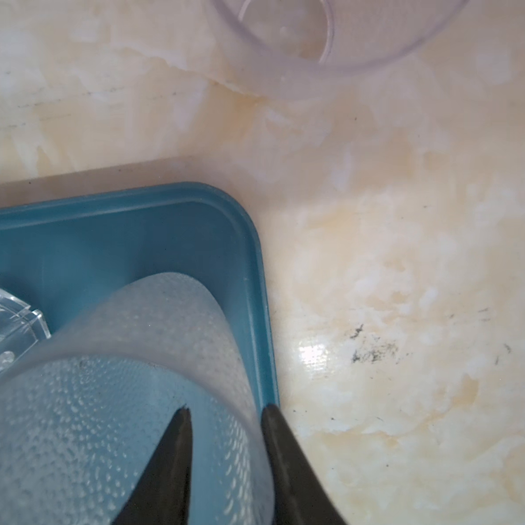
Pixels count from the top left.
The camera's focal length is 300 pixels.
[request] With the wrist camera held in place, toward which side should the tray seen at 62,251 be moved to centre it horizontally in the image?
[reply] right
[request] Assuming the gripper stays put, which way should the frosted tumbler seen at 297,47 be moved to align with it? Answer left or right.
[reply] left
[request] On the screen, to get to the frosted tumbler seen at 297,47, which vertical direction does the tray seen at 62,251 need to take?
[reply] up
